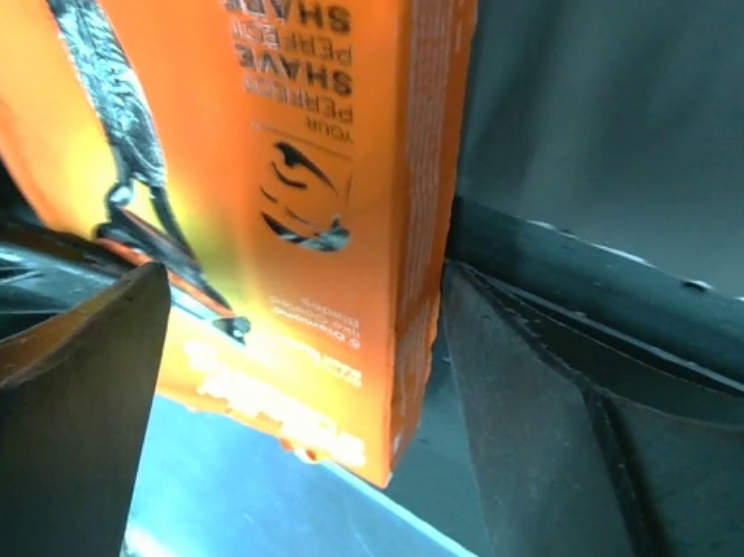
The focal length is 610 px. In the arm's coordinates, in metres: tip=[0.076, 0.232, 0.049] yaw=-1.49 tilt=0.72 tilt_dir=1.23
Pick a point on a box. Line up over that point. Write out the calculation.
Box: at (204, 38)
Where the gripper would land: (304, 273)
Error right in the image ≈ 0.005 m (measured parallel to the ground, though from here the point appears left of the landing spot)
Error up in the image ≈ 0.069 m
Image right, in the arm's axes = (cos(yaw), sin(yaw)) = (cos(-1.49), sin(-1.49)) = (0.081, -0.997)
Image up, in the arm's axes = (-sin(yaw), cos(yaw)) = (0.997, 0.081)
Move = error right · image right + error up · image up = 0.005 · (0.081, -0.997) + 0.069 · (0.997, 0.081) = (0.069, 0.001) m
Goal = tip + move = (0.076, 0.232) + (0.069, 0.001) = (0.145, 0.233) m
Distance to move = √(0.069² + 0.001²) = 0.069 m
Already lined up (within 0.02 m)? 0.069 ≥ 0.02, so no
